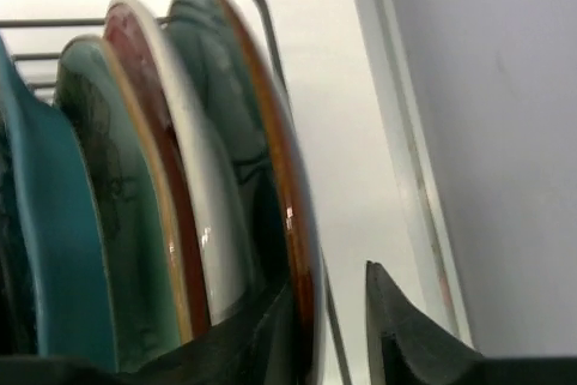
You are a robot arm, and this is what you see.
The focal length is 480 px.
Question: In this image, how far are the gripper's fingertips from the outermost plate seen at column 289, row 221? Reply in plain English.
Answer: Close to 3.3 cm.

